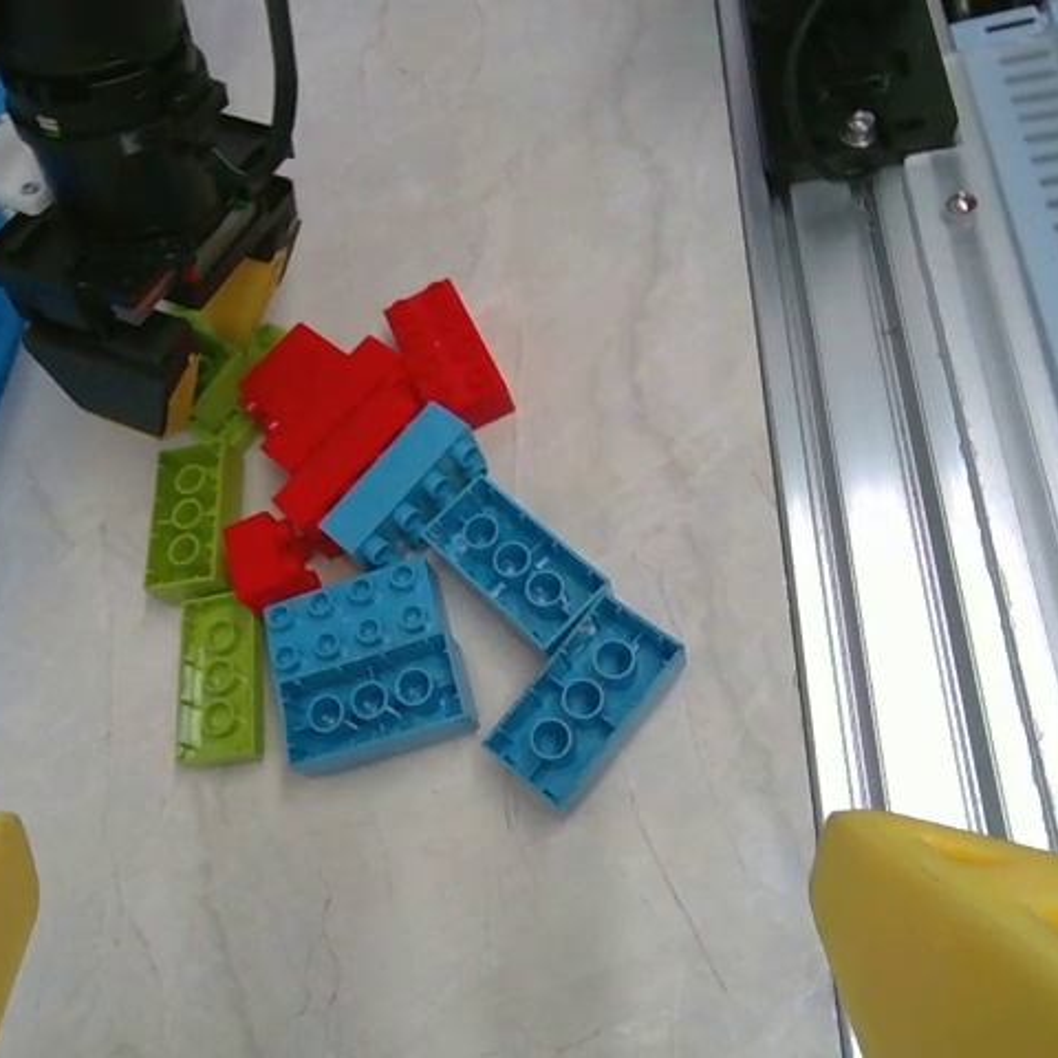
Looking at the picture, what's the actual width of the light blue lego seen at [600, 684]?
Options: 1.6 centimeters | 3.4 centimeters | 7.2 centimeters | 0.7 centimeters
3.4 centimeters
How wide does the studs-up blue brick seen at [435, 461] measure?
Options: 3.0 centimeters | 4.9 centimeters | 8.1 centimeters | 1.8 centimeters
3.0 centimeters
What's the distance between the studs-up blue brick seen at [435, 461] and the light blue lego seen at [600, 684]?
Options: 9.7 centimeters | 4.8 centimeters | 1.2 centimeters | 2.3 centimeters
9.7 centimeters
